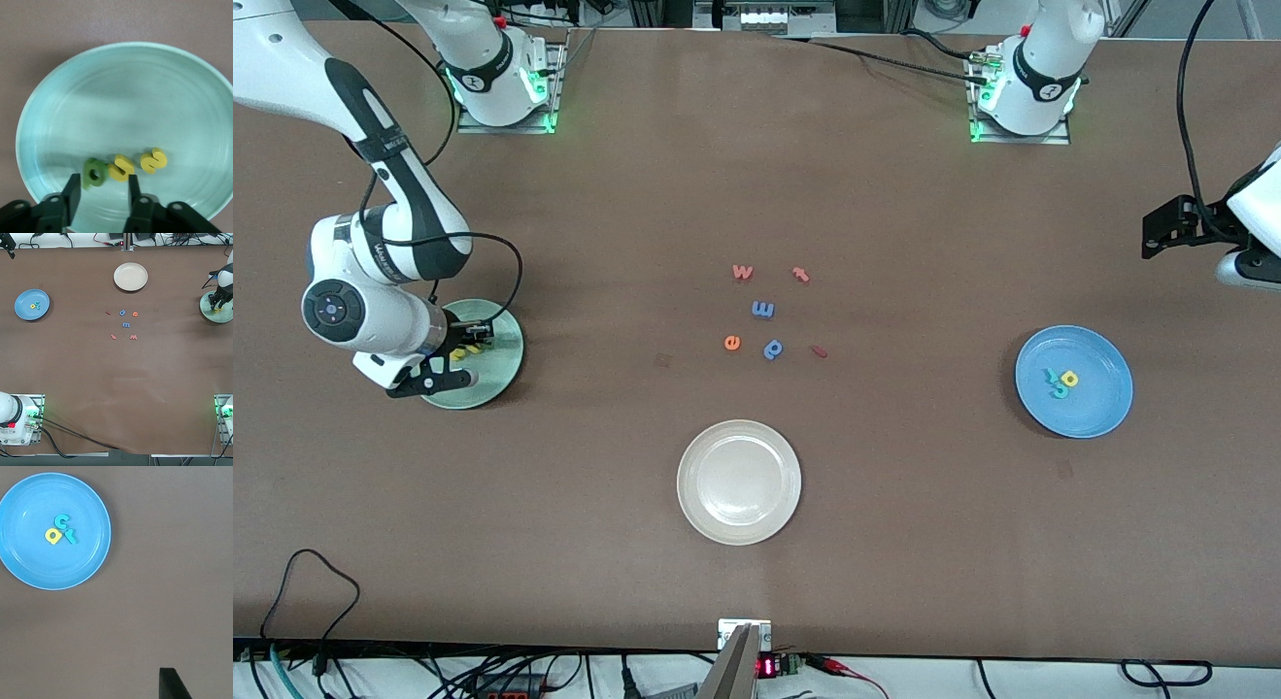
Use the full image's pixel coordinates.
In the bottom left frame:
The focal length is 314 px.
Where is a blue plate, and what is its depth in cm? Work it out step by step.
Location: (22, 555)
Edge pixels: (52, 472), (52, 589)
Size in the image = 589 - 472 = 117 px
True size ≈ 19.8 cm
Depth = focal length × true size / size in the image = 314 × 19.8 / 117 = 53.1 cm
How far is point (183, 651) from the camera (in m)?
0.596
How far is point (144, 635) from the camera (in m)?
0.589
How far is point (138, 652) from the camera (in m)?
0.596
